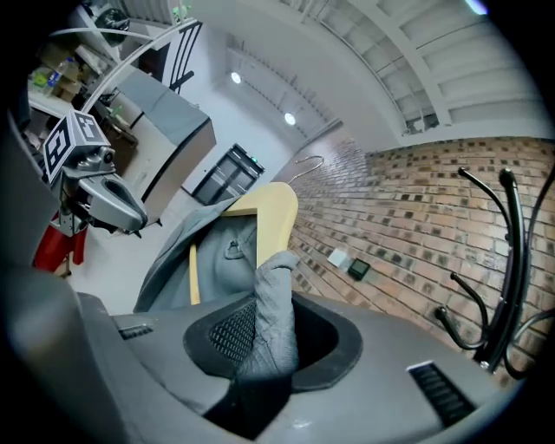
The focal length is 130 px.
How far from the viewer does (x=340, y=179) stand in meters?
1.332

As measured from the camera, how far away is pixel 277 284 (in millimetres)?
85

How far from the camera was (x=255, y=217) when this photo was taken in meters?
0.138

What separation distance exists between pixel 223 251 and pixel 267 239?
0.063 meters

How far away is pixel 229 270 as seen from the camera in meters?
0.125

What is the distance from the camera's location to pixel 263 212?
0.404ft

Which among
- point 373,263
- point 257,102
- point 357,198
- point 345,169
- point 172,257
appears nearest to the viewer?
point 172,257

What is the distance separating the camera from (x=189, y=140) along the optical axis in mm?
1404

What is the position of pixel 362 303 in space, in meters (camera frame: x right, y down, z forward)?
(0.373, 0.359, 0.435)

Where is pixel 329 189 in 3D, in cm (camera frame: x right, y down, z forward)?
(61.6, -33.5, 139.8)

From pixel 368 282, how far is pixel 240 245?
0.630 meters

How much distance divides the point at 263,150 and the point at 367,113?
19.769 ft

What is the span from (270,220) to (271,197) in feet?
0.086

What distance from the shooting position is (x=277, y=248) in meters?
0.101

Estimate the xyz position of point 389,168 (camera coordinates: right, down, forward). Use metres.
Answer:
(0.906, -0.397, 0.797)

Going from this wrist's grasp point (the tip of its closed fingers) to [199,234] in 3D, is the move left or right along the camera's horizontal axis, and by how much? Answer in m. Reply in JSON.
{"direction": "left", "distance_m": 0.092}

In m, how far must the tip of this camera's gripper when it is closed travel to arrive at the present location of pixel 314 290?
0.731

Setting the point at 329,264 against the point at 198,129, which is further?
the point at 198,129

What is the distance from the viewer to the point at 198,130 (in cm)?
141.2

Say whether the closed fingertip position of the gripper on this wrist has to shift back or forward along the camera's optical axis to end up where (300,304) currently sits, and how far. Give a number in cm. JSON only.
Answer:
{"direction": "back", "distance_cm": 2.9}

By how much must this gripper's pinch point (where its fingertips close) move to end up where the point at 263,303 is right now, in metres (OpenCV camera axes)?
(-0.001, 0.005, -0.027)

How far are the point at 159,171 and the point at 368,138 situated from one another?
2.502m

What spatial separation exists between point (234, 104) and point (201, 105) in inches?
60.45

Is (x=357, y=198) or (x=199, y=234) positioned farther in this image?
(x=357, y=198)

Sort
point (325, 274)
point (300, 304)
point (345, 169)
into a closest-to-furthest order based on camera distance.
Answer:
point (300, 304) → point (325, 274) → point (345, 169)

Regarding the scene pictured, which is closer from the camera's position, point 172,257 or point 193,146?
point 172,257

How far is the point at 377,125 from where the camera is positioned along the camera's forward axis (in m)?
0.843
